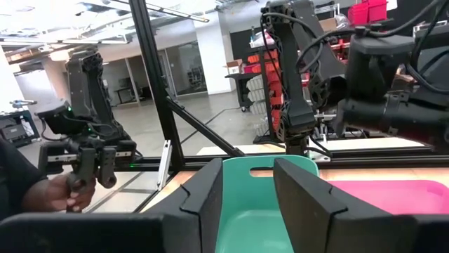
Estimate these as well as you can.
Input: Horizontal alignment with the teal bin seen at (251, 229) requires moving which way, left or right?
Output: right
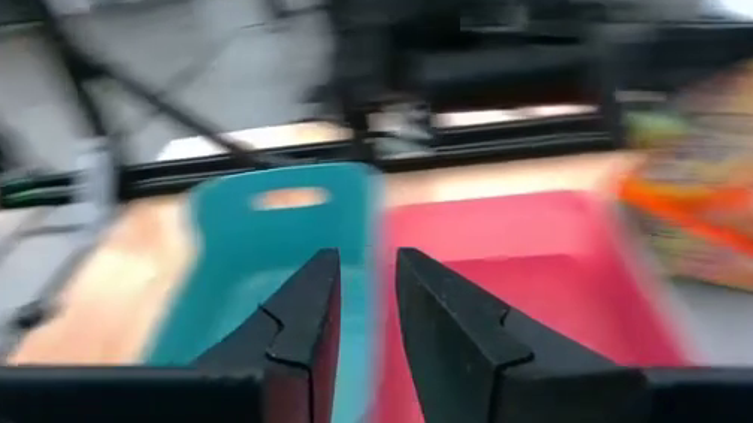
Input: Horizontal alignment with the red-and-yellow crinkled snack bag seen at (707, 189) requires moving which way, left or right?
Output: right
